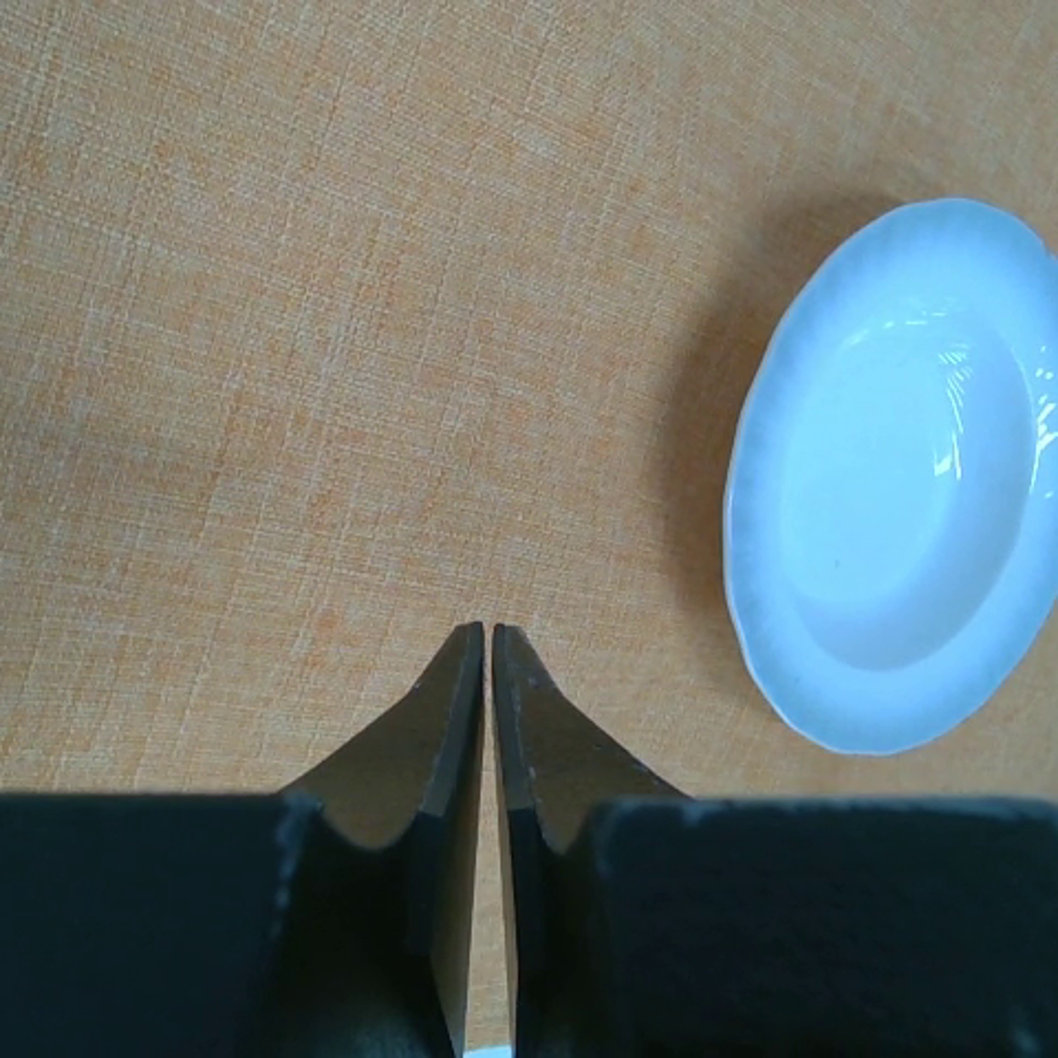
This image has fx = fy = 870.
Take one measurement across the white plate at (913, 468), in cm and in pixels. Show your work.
Real size ≈ 19.9 cm
Edges: (838, 751), (982, 203)
Size in the image = √((982 − 838)² + (751 − 203)²) = 567 px
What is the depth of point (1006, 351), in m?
0.338
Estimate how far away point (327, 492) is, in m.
0.237
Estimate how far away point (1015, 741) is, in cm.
44.4
